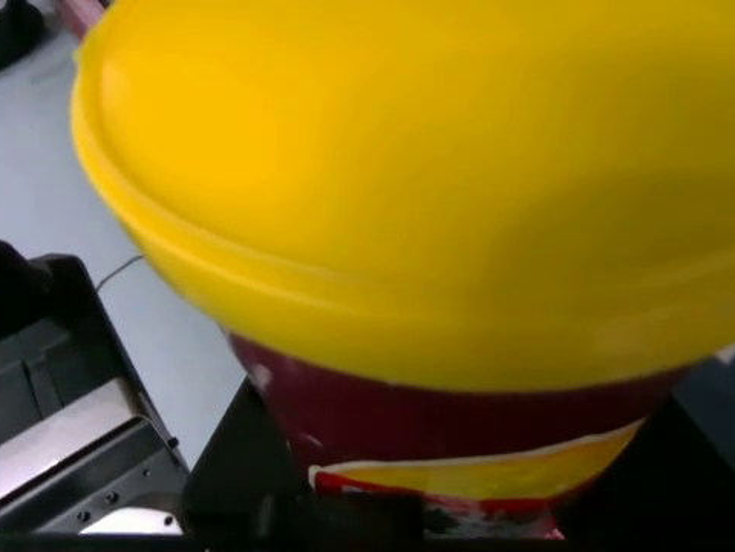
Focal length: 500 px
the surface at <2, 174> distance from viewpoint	6.8ft
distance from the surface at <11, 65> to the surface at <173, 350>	6.5ft
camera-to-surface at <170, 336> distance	5.1ft
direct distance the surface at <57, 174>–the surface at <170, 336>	3.2ft
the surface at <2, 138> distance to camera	7.2ft
